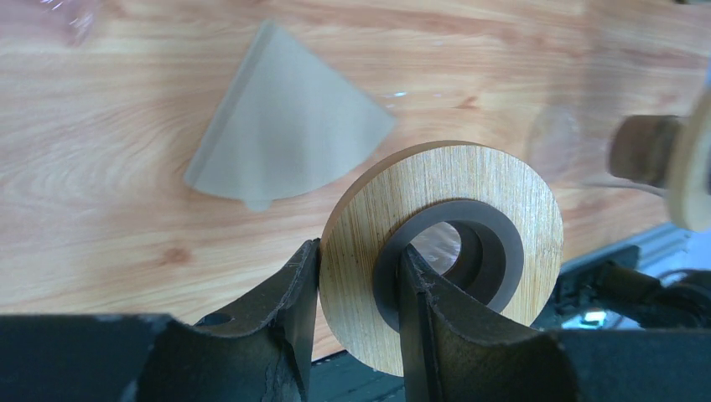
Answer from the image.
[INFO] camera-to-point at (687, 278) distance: 42 centimetres
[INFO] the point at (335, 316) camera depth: 14 centimetres
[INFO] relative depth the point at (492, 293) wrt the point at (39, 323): 11 centimetres
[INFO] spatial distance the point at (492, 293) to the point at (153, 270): 20 centimetres
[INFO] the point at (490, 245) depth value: 15 centimetres
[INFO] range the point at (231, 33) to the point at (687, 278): 53 centimetres
